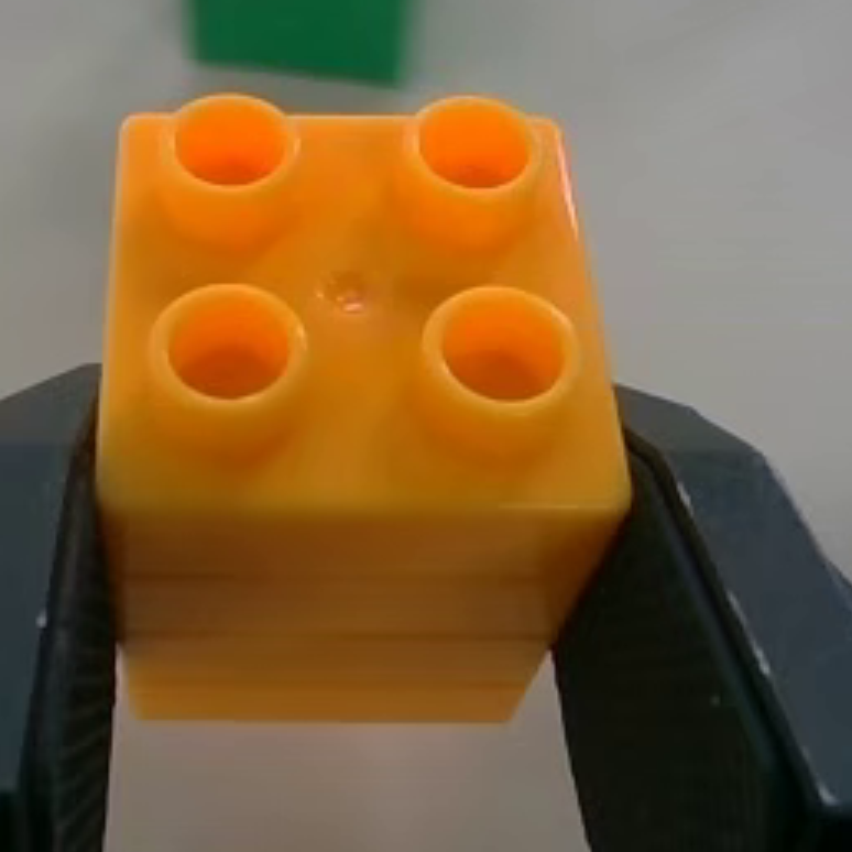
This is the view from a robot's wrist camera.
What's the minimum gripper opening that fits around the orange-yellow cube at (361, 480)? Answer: 3.2 centimeters.
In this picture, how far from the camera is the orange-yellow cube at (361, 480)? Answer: 8.0 centimeters.
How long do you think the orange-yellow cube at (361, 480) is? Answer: 4.5 centimeters.
